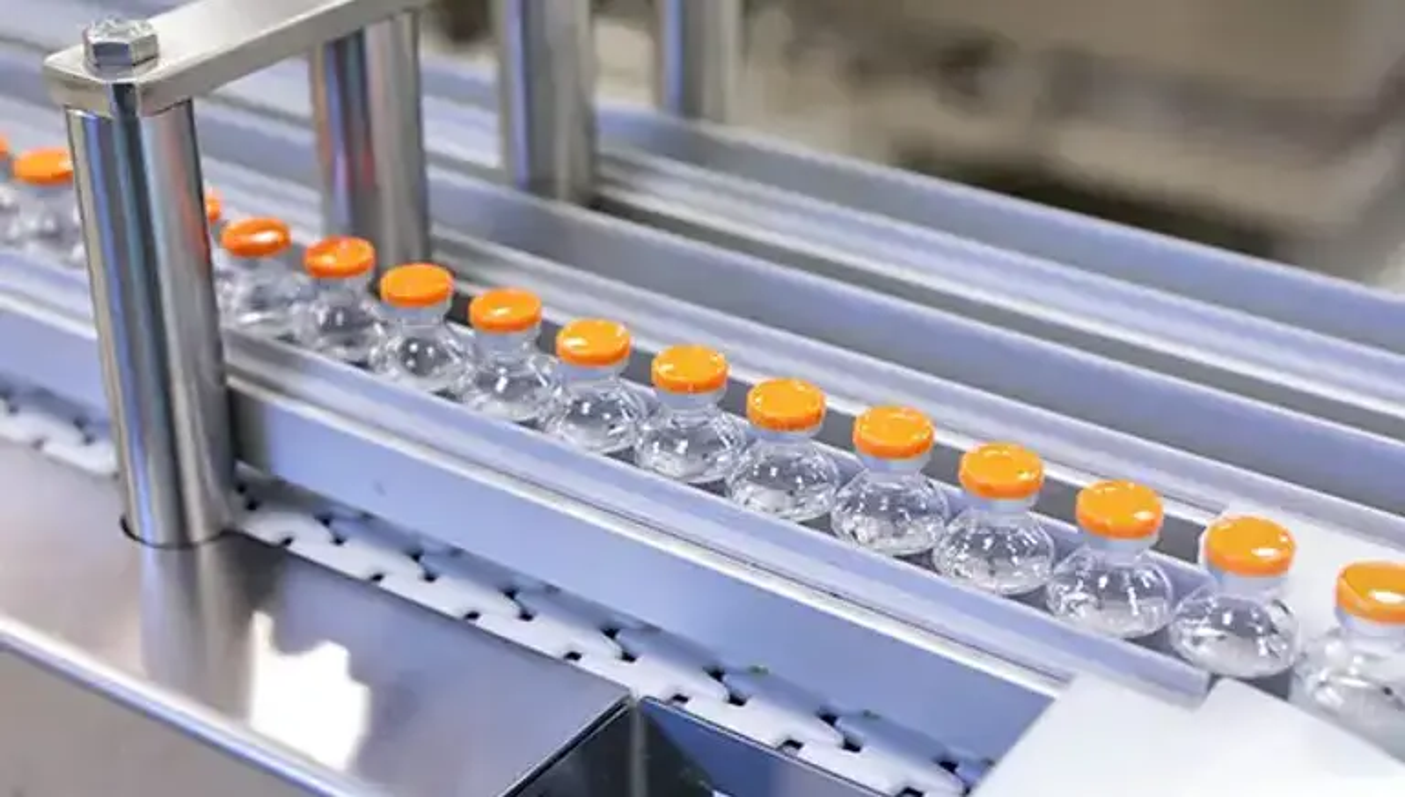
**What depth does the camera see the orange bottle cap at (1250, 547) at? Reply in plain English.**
The orange bottle cap at (1250, 547) sits about 64.8 centimeters away.

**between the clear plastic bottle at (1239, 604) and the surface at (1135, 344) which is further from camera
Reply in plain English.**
The surface at (1135, 344) sits farther back.

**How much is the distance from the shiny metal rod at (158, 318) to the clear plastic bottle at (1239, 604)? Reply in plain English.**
About 27.9 centimeters.

